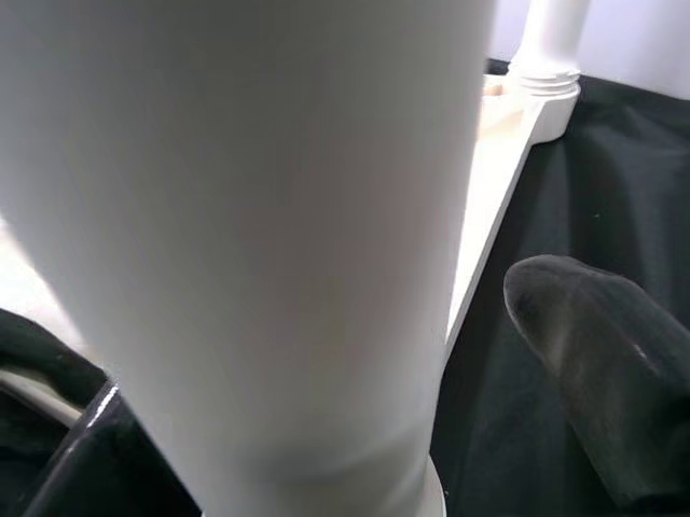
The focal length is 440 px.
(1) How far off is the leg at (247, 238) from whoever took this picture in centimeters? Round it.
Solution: It's 5 centimeters away.
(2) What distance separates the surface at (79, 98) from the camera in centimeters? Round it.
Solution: 4 centimeters or so.
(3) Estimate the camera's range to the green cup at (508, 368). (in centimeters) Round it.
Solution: This photo doesn't show any green cup.
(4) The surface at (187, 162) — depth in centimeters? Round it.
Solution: Close to 4 centimeters.
